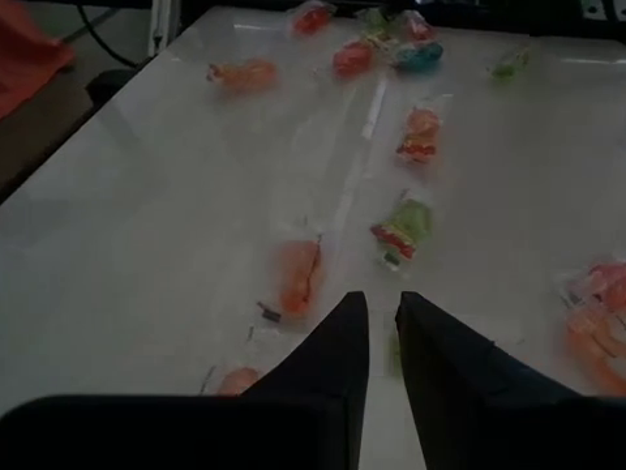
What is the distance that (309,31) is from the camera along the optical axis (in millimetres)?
431

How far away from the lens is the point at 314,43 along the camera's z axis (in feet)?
1.36

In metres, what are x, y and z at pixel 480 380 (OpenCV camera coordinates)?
(0.025, 0.021, 0.060)

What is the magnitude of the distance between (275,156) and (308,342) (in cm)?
24.1

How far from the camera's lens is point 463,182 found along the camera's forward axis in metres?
0.27

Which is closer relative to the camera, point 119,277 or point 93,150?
point 119,277

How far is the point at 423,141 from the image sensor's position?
0.958 ft

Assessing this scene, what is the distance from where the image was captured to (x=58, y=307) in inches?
9.13

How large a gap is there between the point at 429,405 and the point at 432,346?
12 millimetres

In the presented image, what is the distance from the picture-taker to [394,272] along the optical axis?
0.23 metres

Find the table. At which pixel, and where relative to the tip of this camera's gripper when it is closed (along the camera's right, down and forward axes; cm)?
(121, 222), offset (-13.7, -2.6, 16.2)

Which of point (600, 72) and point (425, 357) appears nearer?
point (425, 357)

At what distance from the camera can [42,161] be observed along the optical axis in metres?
0.32

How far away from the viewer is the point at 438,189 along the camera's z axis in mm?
270

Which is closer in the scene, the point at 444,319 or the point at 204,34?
the point at 444,319

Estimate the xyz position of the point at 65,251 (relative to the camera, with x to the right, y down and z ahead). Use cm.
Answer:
(-14.4, 1.0, 25.8)

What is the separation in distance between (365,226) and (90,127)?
9.31 inches

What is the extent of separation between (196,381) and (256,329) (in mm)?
36
